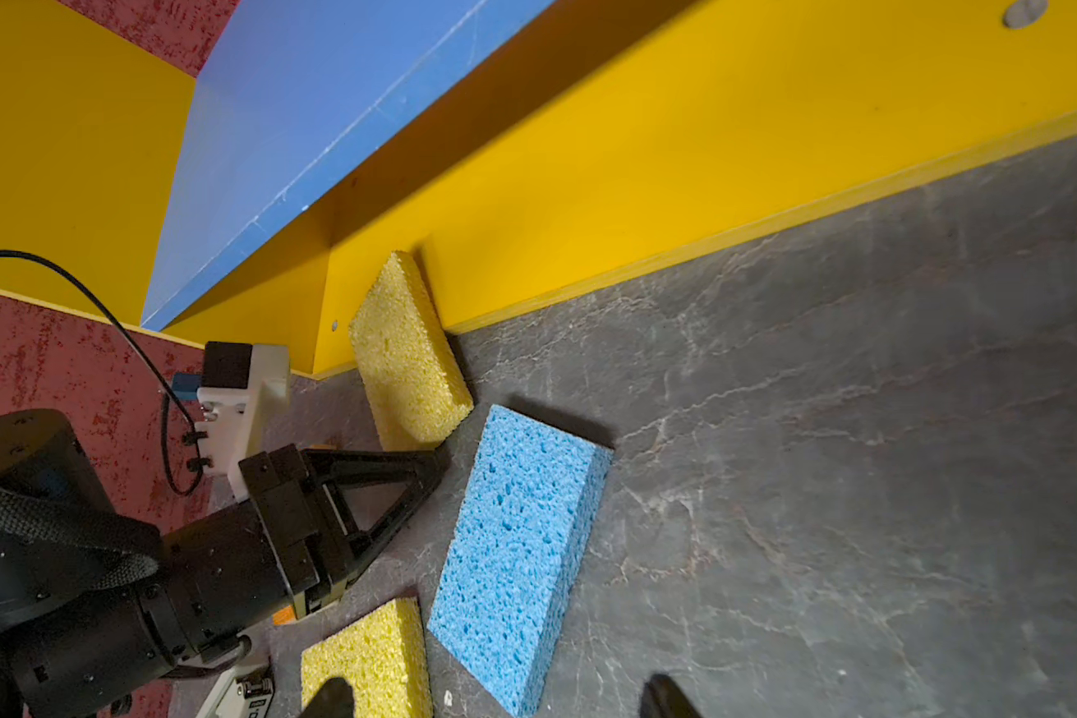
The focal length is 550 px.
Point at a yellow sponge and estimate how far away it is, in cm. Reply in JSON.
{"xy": [408, 351], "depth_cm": 35.2}
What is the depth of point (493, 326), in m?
0.34
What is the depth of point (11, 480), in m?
0.20
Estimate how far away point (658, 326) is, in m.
0.25
